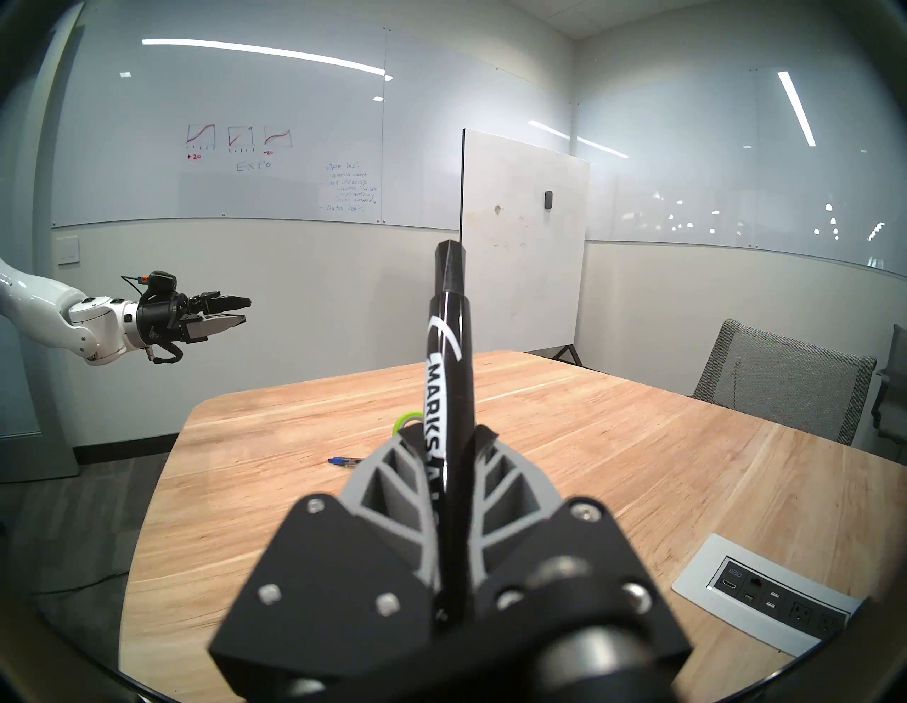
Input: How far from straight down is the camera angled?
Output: 75 deg
